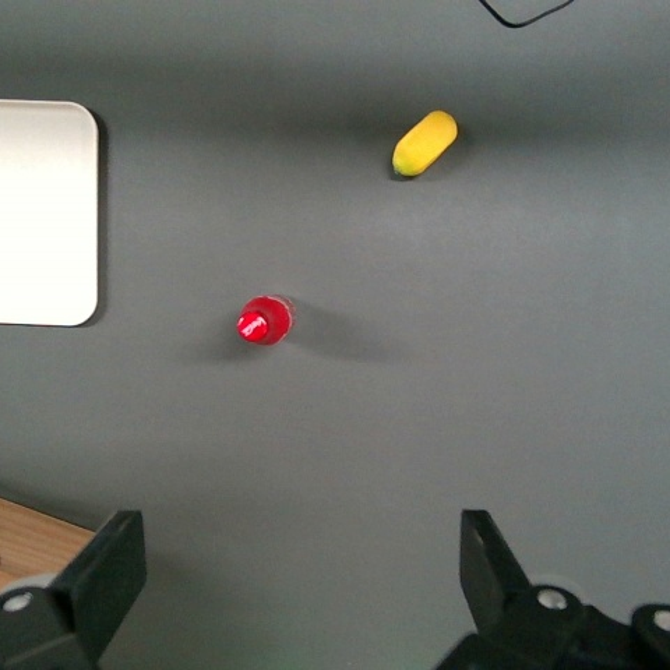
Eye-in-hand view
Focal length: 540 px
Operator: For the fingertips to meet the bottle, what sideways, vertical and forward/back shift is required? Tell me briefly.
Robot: The move is 50 mm left, 26 mm up and 339 mm forward.
